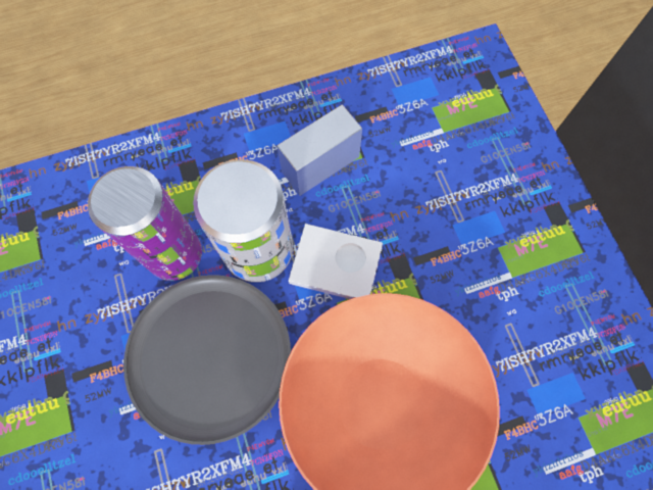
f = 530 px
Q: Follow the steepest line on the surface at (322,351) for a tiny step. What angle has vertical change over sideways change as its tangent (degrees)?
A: 44 deg.
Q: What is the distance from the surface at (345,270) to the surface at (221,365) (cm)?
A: 14.0 centimeters.
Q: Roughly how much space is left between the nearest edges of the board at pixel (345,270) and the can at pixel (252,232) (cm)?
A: 0.5 centimeters.
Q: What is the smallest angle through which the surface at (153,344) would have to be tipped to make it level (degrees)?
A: 0 deg.
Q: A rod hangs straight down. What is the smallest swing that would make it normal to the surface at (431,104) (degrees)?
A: 0 deg.
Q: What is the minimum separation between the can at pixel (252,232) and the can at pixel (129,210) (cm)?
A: 1.9 centimeters.
